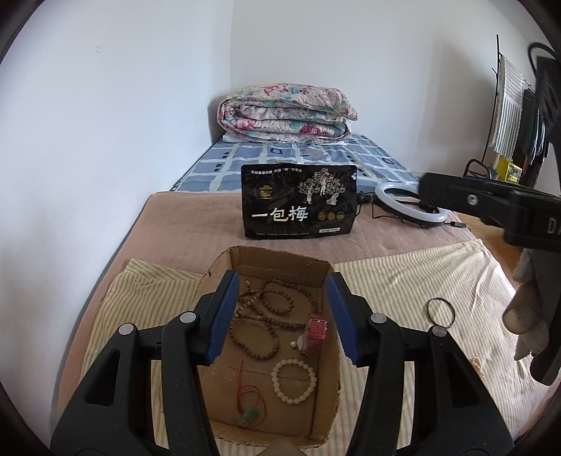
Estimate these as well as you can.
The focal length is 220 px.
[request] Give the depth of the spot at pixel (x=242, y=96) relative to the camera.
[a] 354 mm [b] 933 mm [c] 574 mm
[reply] b
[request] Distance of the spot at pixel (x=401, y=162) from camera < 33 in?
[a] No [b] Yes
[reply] a
